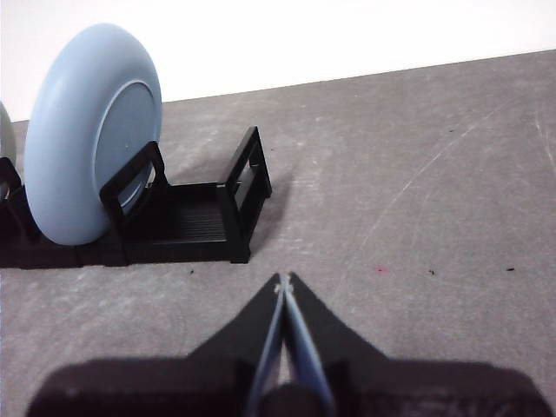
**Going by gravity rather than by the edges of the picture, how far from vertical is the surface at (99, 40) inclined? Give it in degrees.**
roughly 25°

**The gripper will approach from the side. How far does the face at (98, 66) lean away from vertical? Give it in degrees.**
roughly 1°

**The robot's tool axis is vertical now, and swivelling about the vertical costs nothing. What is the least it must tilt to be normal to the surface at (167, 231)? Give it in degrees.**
roughly 1°

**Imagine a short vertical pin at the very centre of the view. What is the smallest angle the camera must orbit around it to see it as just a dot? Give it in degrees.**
roughly 58°

